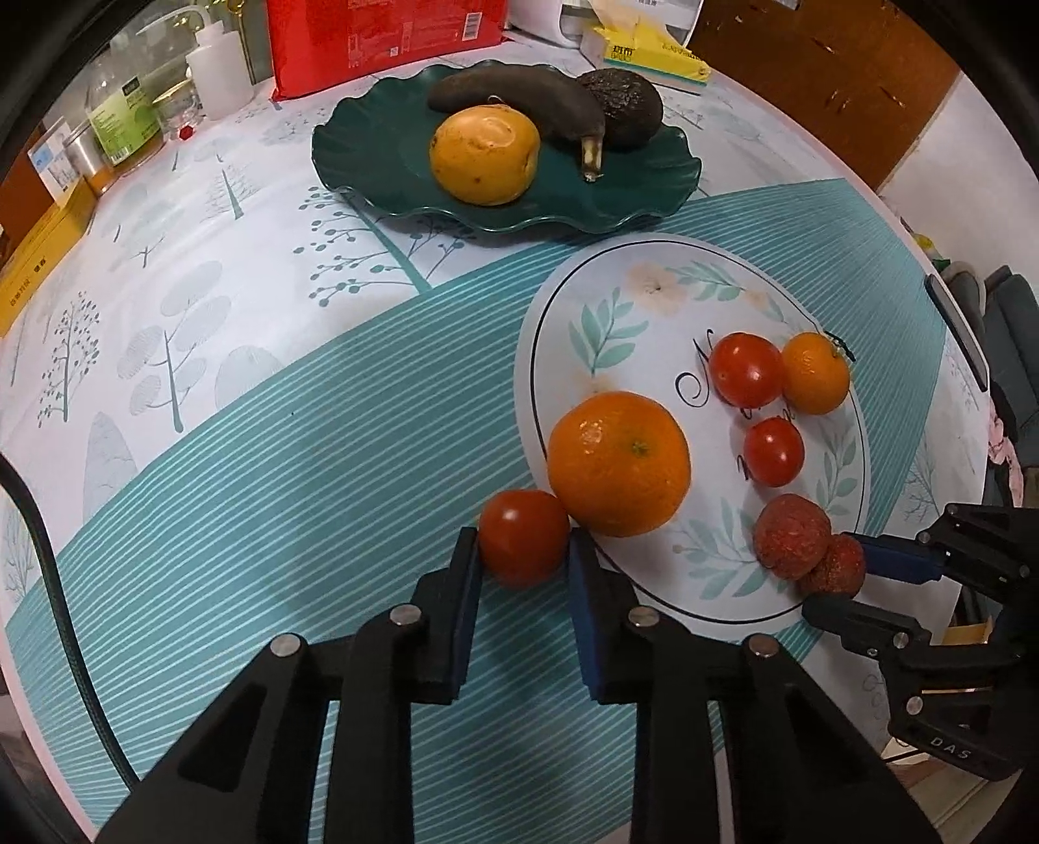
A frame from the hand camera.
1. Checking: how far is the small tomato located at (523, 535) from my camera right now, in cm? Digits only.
10.9
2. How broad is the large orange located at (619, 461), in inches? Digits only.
1.7
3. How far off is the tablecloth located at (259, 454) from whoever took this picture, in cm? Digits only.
13.1
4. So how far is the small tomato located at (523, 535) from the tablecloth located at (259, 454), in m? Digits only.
0.105
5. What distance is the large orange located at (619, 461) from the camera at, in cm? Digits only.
10.8
